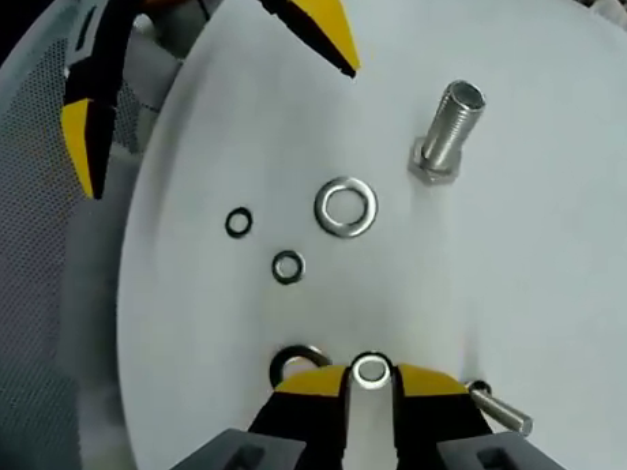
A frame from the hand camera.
Query: Depth comparison between the small bolt at pixel [499, 410] and the washer at pixel [370, 372]: which is farther?
Result: the washer
Query: How far away does the spot at [438, 334] sit from the point where this was shot?
Result: around 137 millimetres
Query: does the camera sit more than 200 millimetres from the spot at [387, 446]
True or false?
Result: false
Query: Please determine how far apart the small bolt at pixel [499, 410] and the washer at pixel [370, 372] are.
Result: around 65 millimetres
